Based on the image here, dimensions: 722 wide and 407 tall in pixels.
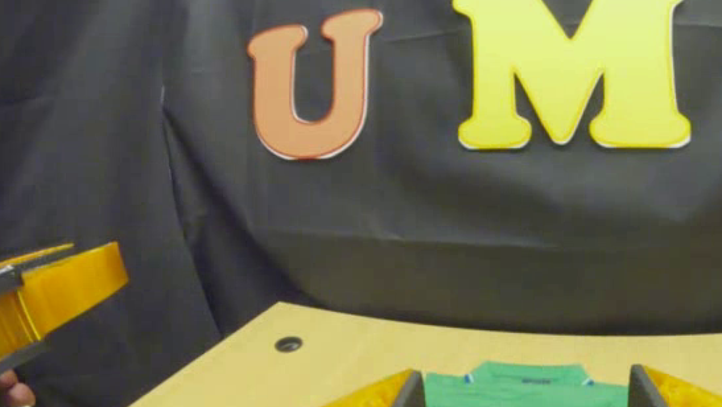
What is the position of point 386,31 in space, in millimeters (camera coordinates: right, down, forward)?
(22, -325, 667)

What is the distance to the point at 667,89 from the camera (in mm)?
463

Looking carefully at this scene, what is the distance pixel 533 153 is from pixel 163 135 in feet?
2.51

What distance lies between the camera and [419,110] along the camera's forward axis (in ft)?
2.17

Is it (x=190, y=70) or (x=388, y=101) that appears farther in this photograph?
(x=190, y=70)

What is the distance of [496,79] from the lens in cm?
59.0

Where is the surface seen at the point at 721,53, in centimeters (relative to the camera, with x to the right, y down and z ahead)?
(48.7, -25.9, 40.6)

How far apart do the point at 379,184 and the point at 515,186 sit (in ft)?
0.76

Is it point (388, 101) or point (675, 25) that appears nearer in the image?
point (675, 25)

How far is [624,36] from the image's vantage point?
1.578 feet

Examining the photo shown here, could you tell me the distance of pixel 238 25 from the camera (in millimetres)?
807

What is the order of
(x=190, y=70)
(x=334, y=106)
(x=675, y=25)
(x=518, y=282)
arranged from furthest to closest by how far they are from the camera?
1. (x=190, y=70)
2. (x=334, y=106)
3. (x=518, y=282)
4. (x=675, y=25)

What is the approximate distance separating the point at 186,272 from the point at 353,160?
505 mm

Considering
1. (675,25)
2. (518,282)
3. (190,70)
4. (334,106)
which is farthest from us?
(190,70)

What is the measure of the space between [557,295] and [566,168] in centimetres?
23.8

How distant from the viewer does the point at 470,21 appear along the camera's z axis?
595mm

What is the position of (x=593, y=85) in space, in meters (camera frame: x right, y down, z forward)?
(0.321, -0.199, 0.520)

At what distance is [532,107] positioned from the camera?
1.879ft

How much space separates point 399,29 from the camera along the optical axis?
656mm

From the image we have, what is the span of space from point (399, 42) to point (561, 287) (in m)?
0.53

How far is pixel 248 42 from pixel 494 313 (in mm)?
754

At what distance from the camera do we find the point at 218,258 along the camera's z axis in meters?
0.95
